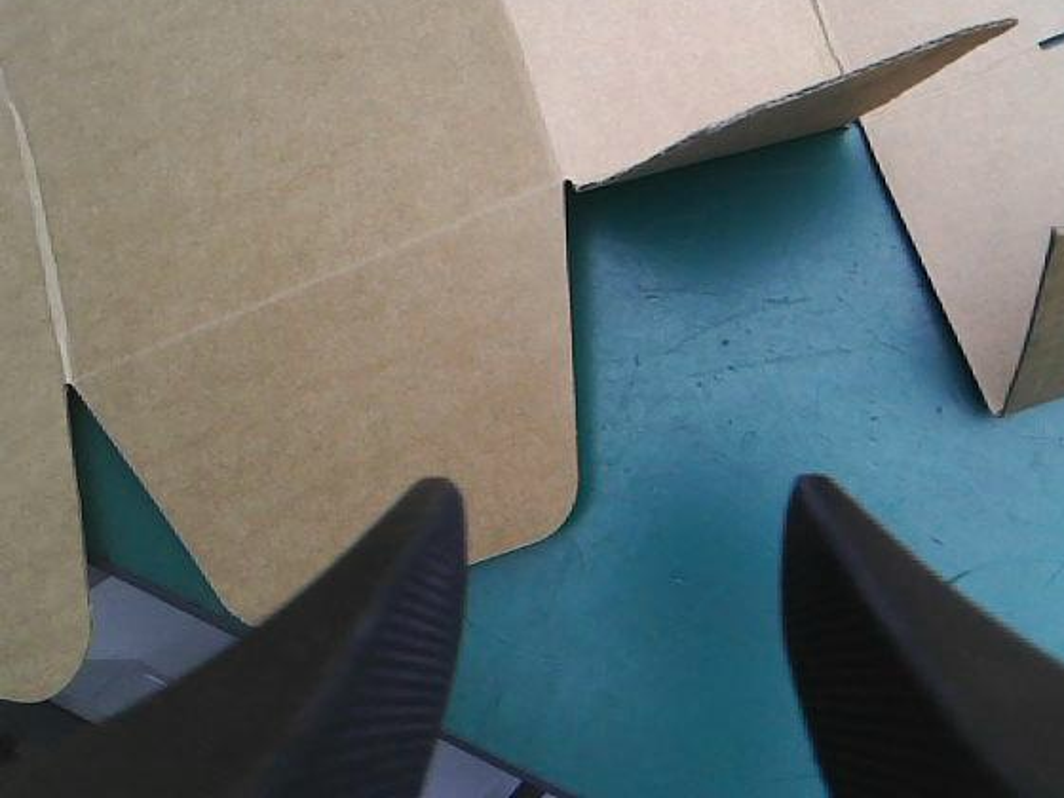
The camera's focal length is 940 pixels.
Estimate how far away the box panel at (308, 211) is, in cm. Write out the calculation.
True size ≈ 17.1 cm
Endpoints: (55, 270), (551, 156)
Size in pixels = √((551 − 55)² + (270 − 156)²) = 509 px
Depth = focal length × true size ÷ size in pixels = 940 × 17.1 ÷ 509 = 31.6 cm
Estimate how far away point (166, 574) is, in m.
0.303
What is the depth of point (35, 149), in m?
0.327
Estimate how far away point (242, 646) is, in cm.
8.1
